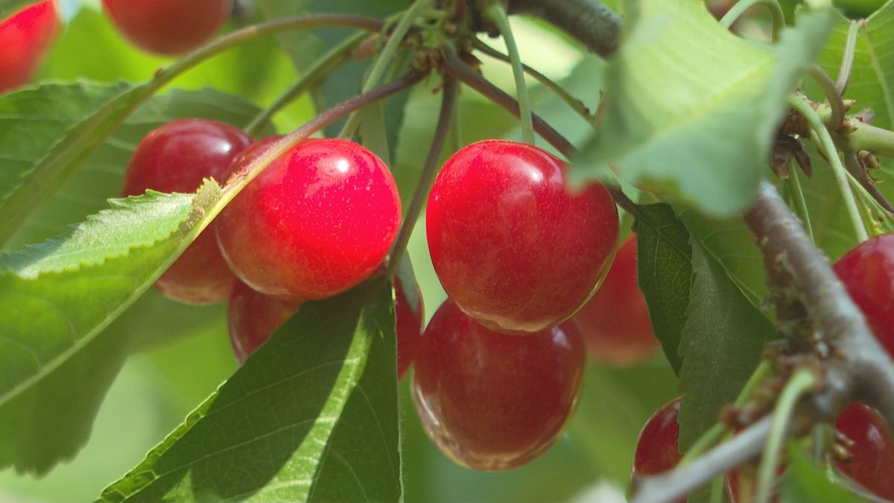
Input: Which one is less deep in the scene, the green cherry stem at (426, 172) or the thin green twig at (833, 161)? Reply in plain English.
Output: It looks like the thin green twig is nearer.
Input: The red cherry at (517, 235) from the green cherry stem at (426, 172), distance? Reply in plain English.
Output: Approximately 3.9 cm.
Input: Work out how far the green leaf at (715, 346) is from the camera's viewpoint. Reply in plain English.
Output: Roughly 18.7 cm.
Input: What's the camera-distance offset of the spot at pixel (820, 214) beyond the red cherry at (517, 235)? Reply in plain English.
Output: Looks like 4.5 cm.
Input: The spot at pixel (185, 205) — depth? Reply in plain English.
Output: Maybe 18.0 cm.
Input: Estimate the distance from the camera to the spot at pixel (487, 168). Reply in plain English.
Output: 17.7 cm.
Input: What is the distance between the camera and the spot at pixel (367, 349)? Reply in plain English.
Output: Roughly 19.9 cm.
